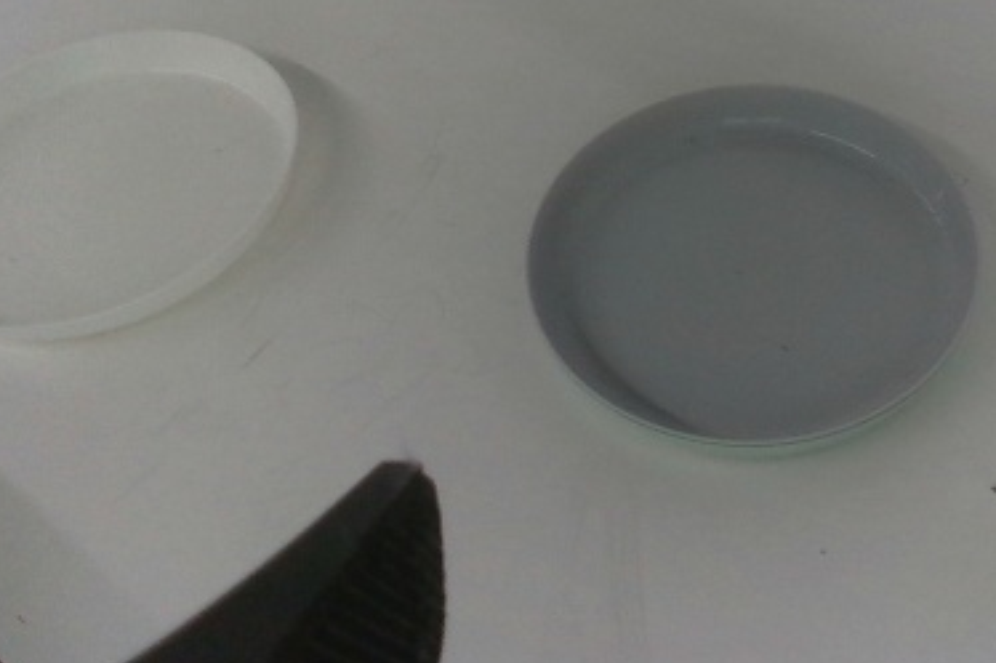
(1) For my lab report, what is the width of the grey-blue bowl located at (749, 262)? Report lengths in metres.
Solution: 0.185 m
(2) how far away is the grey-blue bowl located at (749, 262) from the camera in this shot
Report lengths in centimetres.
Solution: 51.1 cm
